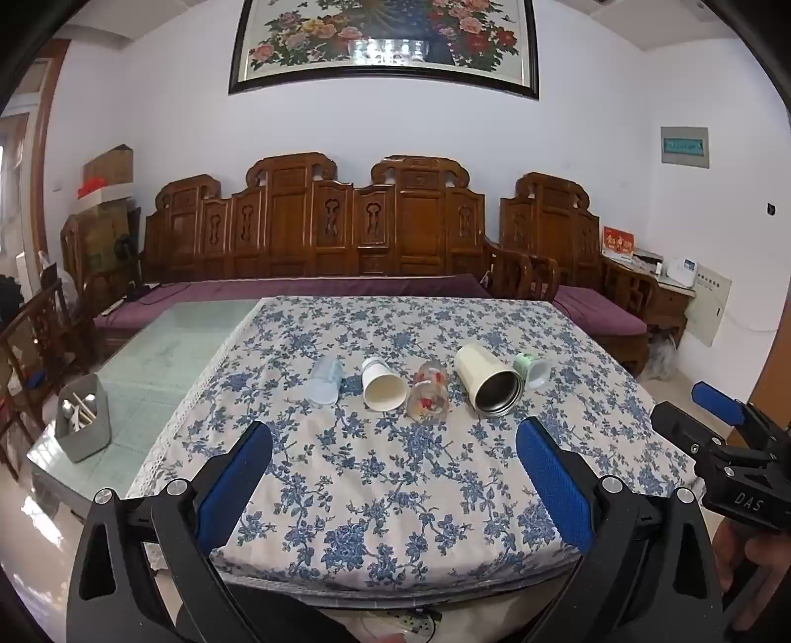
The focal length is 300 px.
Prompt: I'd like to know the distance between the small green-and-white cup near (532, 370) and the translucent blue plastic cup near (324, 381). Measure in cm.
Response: 37.8 cm

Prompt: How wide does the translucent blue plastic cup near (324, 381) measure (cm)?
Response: 5.1 cm

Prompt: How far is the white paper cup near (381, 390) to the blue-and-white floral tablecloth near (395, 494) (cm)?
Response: 17.6 cm

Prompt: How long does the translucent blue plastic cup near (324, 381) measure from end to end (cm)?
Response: 8.8 cm

